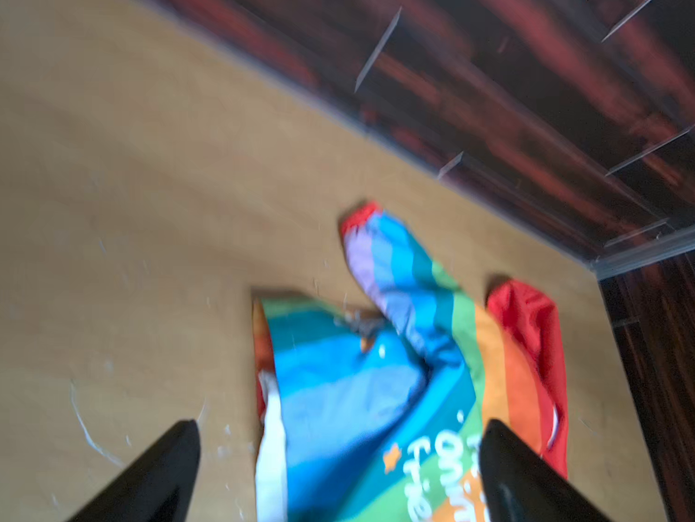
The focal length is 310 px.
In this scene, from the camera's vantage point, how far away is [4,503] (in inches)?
7.51

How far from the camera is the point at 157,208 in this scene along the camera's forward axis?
12.10 inches

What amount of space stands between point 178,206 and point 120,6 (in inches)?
10.59

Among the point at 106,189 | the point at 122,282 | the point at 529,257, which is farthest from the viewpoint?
the point at 529,257

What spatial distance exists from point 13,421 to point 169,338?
104 mm

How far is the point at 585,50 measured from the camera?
0.411 m

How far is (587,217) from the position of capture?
673 millimetres

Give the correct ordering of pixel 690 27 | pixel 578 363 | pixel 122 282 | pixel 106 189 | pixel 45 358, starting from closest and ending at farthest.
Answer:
pixel 45 358
pixel 122 282
pixel 106 189
pixel 690 27
pixel 578 363

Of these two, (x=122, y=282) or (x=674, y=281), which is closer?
(x=122, y=282)

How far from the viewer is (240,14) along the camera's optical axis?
423 mm

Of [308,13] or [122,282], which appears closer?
[122,282]

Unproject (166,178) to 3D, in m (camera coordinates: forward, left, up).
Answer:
(0.324, 0.192, 0.081)

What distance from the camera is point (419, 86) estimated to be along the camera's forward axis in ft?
1.562

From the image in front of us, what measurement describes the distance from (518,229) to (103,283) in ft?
2.277

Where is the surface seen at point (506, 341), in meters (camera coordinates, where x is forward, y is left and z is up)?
(0.415, -0.206, -0.098)

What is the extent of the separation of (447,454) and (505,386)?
0.122 metres

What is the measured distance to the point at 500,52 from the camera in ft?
1.390

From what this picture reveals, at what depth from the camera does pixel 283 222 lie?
0.377 m

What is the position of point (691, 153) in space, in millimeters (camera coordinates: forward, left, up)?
(520, -548, 162)

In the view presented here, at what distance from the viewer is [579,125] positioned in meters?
0.497

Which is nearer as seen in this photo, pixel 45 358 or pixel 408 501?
pixel 45 358

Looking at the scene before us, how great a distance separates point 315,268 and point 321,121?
236mm

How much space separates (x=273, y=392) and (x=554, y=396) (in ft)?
1.203
